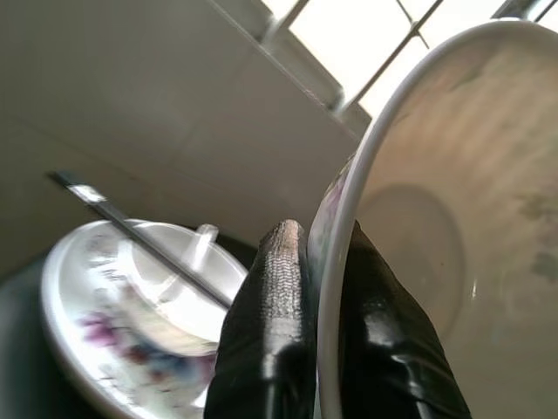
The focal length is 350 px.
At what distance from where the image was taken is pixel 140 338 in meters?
0.255

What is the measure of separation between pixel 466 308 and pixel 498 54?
0.101 m

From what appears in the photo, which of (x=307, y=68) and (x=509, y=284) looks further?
(x=307, y=68)

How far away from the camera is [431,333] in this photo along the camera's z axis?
60mm

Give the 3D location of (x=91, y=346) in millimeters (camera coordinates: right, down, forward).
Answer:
(-120, 91, 228)

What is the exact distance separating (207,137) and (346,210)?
448 mm

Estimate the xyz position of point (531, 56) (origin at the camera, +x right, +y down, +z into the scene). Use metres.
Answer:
(0.074, -0.044, 0.104)

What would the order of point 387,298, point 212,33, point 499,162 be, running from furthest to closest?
point 212,33 > point 499,162 > point 387,298

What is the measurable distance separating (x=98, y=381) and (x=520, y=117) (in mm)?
248

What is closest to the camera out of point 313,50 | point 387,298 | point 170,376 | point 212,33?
point 387,298

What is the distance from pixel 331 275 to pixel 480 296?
4.67 inches

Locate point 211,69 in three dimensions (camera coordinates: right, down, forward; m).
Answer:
(-0.085, -0.170, 0.444)

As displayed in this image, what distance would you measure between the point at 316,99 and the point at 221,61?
0.611 ft

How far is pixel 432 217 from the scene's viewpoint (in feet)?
0.461

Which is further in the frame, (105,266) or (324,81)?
(324,81)

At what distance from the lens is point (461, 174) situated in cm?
13.2

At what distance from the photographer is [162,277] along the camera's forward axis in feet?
0.945

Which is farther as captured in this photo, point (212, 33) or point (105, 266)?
point (212, 33)

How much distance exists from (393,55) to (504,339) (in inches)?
23.53

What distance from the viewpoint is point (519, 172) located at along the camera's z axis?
13.4 centimetres

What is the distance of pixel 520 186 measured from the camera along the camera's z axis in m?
0.135

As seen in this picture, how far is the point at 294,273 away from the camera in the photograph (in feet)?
0.223

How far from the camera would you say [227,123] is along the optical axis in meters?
0.488
